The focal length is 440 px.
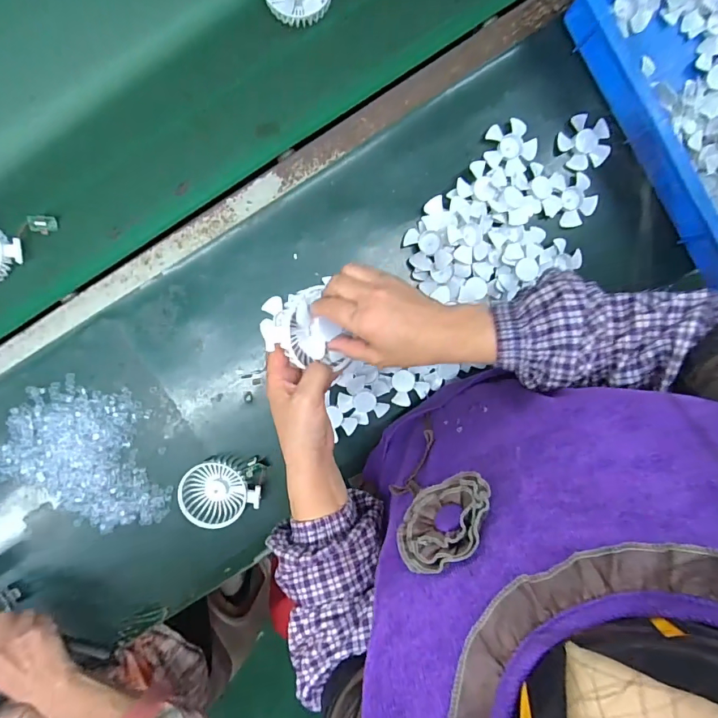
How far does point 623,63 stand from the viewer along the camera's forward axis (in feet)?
1.829

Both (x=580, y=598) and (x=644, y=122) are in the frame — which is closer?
(x=580, y=598)

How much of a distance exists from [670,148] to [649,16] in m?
0.192

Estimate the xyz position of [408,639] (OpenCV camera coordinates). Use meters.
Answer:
(0.029, 0.166, 0.261)

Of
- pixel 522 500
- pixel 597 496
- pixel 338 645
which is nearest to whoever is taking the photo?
pixel 597 496

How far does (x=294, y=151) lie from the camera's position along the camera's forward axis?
1.972 ft

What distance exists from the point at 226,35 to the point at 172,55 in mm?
75

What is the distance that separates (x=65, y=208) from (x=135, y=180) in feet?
0.323

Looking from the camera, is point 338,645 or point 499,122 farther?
point 499,122

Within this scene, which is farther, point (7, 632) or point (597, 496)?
point (7, 632)

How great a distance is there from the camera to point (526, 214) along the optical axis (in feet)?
1.935

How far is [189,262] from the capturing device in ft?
1.939

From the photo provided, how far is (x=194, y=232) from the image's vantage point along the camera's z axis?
595mm

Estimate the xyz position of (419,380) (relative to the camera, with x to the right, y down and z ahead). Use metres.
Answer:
(0.085, 0.030, 0.615)

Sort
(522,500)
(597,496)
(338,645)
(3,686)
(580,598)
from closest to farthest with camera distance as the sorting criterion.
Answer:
1. (580,598)
2. (597,496)
3. (522,500)
4. (338,645)
5. (3,686)

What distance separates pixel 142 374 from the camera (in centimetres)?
60.9

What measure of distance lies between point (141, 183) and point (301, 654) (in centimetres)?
58.8

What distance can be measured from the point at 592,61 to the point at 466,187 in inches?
9.42

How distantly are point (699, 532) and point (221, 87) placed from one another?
2.236ft

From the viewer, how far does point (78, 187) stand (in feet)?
1.914

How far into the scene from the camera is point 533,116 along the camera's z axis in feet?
1.979

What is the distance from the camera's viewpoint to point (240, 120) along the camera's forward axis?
597mm

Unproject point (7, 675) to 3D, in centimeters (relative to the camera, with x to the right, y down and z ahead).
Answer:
(-43.0, 38.7, 53.8)
